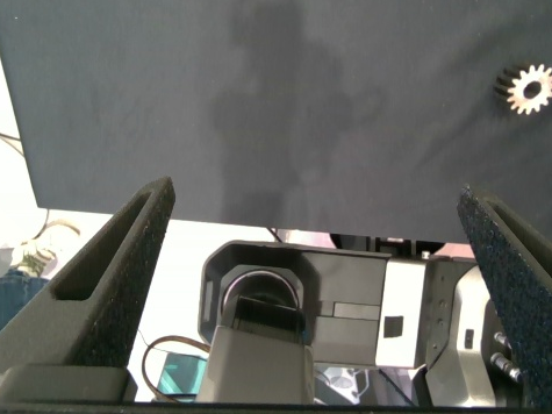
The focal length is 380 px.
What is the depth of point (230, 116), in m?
0.357
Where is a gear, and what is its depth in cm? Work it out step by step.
Pixel: (525, 84)
Edge pixels: (524, 67), (528, 114)
Apparent size = √((528 - 524)² + (114 - 67)²) = 47 px
True size ≈ 4.1 cm
Distance from the camera = focal length · true size / apparent size = 380 · 4.1 / 47 = 33.1 cm
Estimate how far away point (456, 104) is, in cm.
35.0
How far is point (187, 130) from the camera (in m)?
0.363
